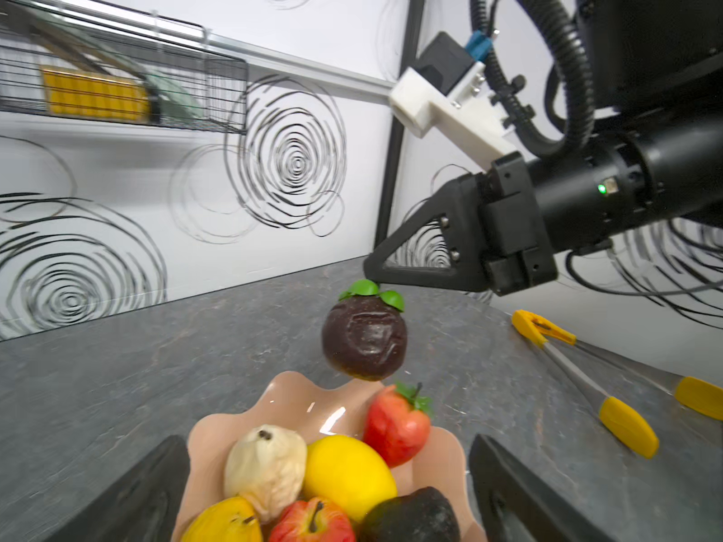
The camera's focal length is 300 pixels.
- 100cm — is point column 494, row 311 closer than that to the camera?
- yes
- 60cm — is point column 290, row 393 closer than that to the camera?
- yes
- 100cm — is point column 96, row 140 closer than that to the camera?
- yes
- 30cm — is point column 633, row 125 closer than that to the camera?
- yes
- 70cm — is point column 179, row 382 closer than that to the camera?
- yes
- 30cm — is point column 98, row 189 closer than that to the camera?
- no
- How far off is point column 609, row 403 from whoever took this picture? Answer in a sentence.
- Point column 609, row 403 appears at a camera distance of 42.7cm.
